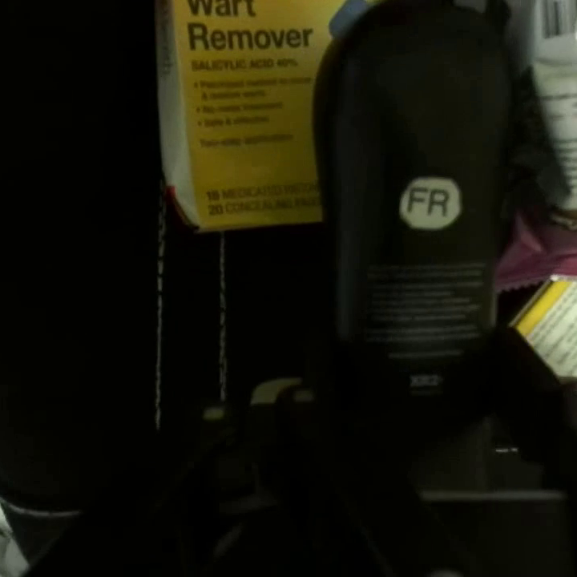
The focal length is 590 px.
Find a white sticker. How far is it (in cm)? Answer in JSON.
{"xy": [429, 203], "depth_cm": 13.5}
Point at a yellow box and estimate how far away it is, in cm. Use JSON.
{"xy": [240, 46], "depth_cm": 17.0}
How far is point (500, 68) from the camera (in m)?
0.133
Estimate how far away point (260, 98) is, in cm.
17.4
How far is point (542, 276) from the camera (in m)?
0.182
